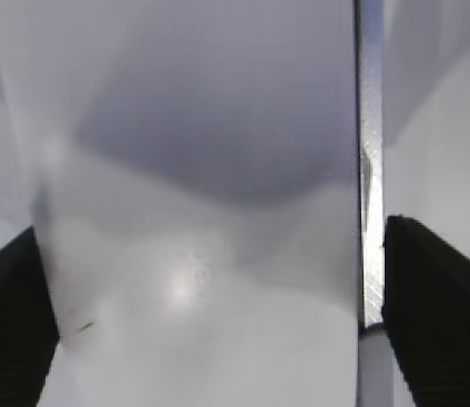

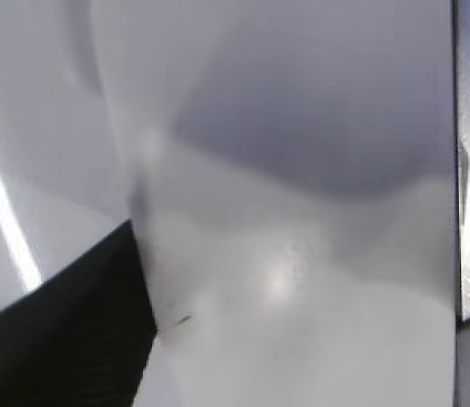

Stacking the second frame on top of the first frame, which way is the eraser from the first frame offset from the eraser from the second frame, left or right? left
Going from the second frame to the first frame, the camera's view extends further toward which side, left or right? right
